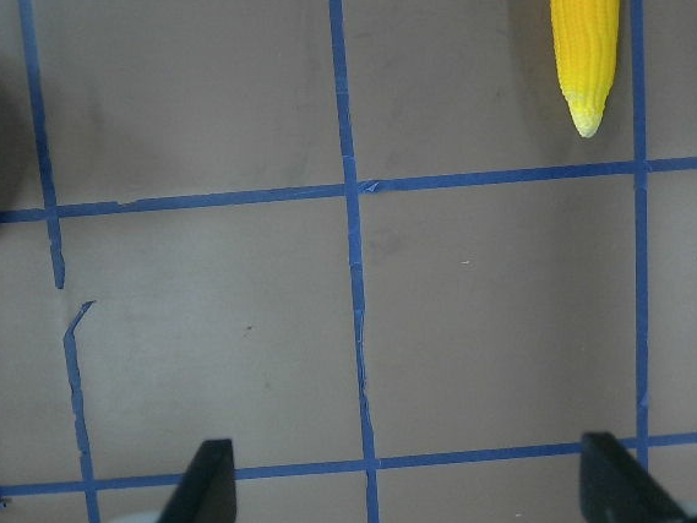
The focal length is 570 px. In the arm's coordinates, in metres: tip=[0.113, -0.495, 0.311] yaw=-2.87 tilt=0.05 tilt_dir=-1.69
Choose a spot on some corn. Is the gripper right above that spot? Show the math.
Corn: pixel (583, 34)
Where the gripper would land: (372, 291)
Offset right in the image ≈ 0.154 m
Offset up in the image ≈ 0.189 m
Image right, in the arm's axes = (cos(yaw), sin(yaw)) = (cos(-2.87), sin(-2.87)) = (-0.963, -0.268)
Image up, in the arm's axes = (-sin(yaw), cos(yaw)) = (0.268, -0.963)
Move = offset right × image right + offset up × image up = 0.154 × (-0.963, -0.268) + 0.189 × (0.268, -0.963) = (-0.098, -0.223) m
Goal = tip + move = (0.113, -0.495) + (-0.098, -0.223) = (0.015, -0.718) m
Distance to move = √((-0.098)² + (-0.223)²) = 0.244 m
Lined up (within 0.02 m)? 0.244 ≥ 0.02, so no
